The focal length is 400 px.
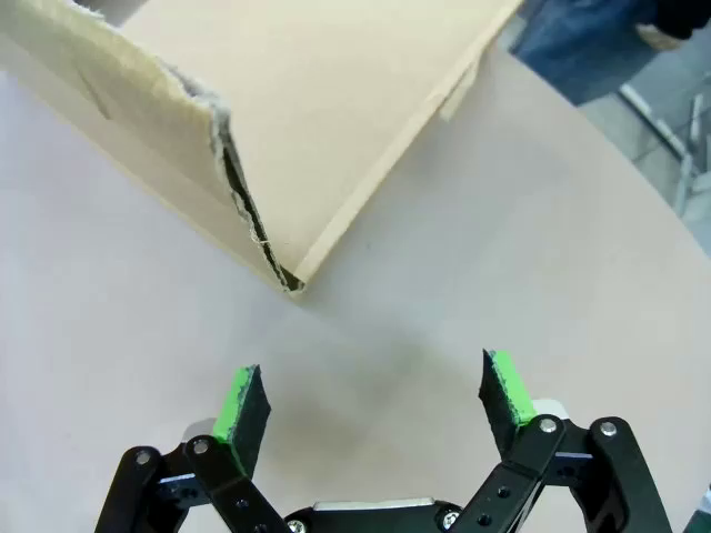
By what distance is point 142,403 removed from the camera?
0.229 m

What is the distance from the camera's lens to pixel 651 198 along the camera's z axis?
11.52 inches

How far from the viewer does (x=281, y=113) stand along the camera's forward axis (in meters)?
0.255

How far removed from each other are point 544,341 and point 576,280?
2.10 inches

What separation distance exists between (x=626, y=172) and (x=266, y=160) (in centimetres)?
29.7

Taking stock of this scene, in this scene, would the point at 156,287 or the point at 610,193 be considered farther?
the point at 610,193

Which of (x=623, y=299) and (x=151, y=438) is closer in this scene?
(x=151, y=438)

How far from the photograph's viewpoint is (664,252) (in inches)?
11.37

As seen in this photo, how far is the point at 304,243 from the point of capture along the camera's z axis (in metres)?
0.249

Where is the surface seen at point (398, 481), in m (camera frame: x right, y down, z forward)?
(0.028, 0.134, 0.243)

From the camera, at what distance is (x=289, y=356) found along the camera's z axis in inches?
9.59

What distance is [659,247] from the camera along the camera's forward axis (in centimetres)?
28.8

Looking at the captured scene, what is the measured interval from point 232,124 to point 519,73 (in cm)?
23.0

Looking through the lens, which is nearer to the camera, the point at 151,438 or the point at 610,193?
the point at 151,438

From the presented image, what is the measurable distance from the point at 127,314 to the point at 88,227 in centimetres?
6.9

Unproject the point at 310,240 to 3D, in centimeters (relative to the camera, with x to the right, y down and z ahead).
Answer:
(-2.8, -2.3, 24.9)

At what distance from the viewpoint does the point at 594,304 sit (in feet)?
0.896

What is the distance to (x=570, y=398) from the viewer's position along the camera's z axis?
0.865ft

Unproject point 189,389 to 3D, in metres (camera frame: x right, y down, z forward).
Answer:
(-0.105, 0.070, 0.234)

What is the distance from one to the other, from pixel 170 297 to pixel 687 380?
43.8 centimetres

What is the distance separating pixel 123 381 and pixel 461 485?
0.779 feet
